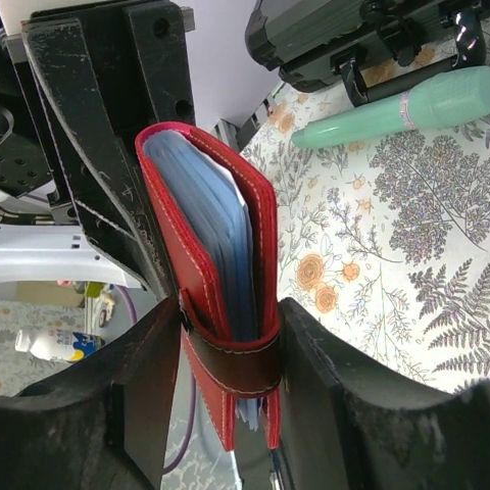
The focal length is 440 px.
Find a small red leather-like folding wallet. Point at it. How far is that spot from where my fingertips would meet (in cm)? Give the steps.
Where the fingertips would meet: at (228, 304), depth ≈ 14.9 cm
Small red leather-like folding wallet: at (237, 366), depth ≈ 12.2 cm
Forward = object depth - fingertip depth = 12.2 - 14.9 = -2.7 cm
Right of the fingertips ≈ 0.3 cm
Down from the fingertips ≈ 1.4 cm
Distance = √(forward² + right² + down²) = √((-2.7)² + 0.3² + 1.4²) = 3.1 cm
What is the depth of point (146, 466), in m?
0.088
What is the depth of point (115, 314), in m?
0.883
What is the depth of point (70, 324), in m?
2.375
